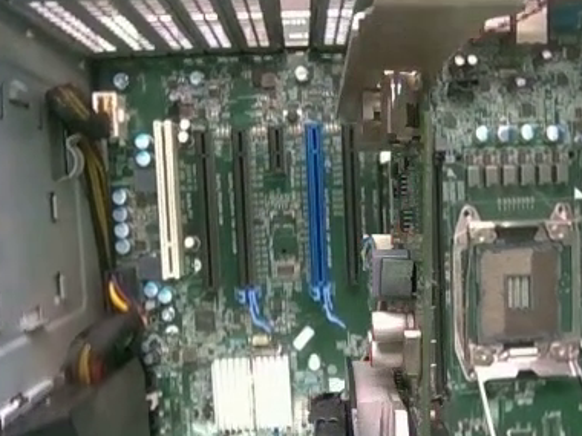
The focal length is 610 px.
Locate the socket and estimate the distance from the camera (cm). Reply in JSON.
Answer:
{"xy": [518, 288], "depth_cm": 34.3}

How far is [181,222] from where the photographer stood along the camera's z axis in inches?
13.63

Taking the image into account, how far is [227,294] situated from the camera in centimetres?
34.9

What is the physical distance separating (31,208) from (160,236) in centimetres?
8.9

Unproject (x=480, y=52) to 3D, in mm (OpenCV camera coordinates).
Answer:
(108, -95, 340)

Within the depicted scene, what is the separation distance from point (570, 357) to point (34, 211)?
297 mm

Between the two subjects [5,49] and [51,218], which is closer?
[5,49]

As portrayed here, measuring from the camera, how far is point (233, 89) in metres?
0.347

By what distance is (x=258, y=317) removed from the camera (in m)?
0.348

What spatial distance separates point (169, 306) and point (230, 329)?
37 mm

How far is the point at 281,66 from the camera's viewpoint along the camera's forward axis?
346 millimetres

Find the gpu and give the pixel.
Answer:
[395, 372]

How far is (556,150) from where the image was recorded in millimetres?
341

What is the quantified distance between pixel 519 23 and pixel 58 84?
0.236 m

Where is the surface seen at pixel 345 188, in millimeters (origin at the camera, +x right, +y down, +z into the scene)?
(31, -16, 343)

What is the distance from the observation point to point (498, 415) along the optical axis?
34.7cm

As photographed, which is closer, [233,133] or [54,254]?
[54,254]

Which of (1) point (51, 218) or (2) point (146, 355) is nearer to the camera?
(1) point (51, 218)

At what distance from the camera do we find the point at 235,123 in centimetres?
34.7
